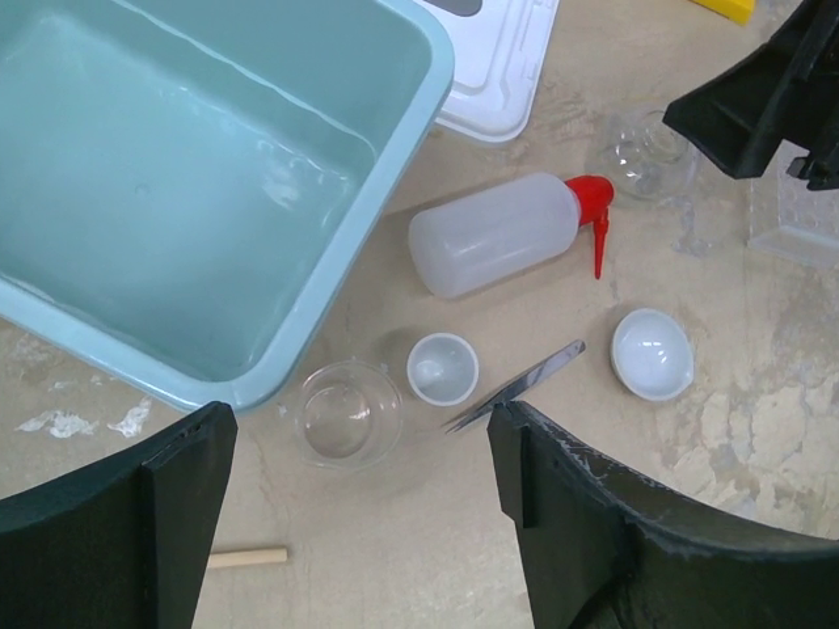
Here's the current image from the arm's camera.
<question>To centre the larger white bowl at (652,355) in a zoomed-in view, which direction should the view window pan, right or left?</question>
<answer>right</answer>
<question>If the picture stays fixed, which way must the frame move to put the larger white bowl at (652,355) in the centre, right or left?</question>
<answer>right</answer>
